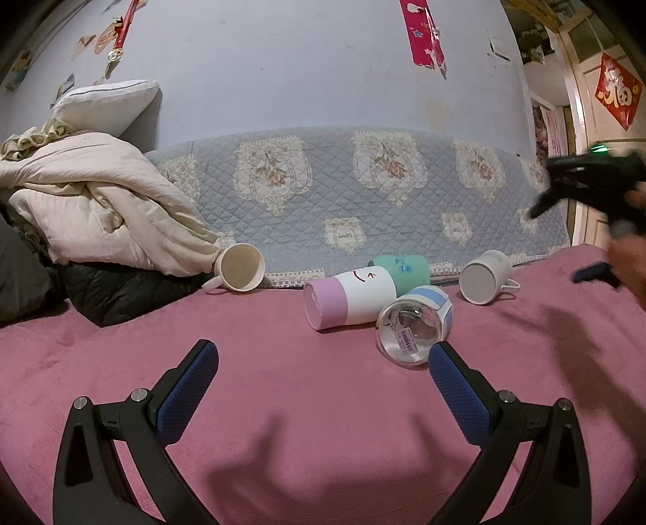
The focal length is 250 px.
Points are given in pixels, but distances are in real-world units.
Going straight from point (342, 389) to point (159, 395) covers 17.7 cm.
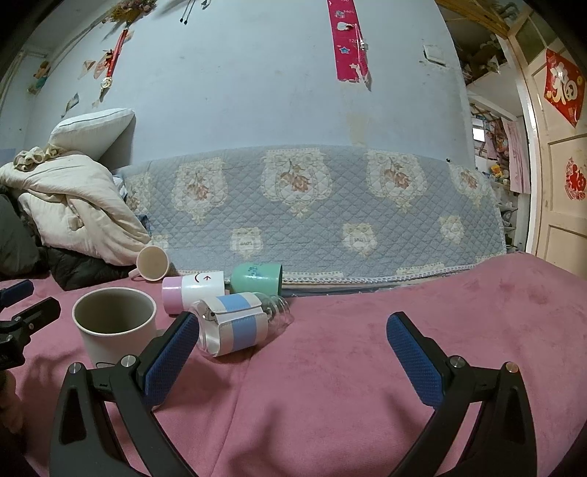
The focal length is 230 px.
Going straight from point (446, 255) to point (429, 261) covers 6.1 cm.
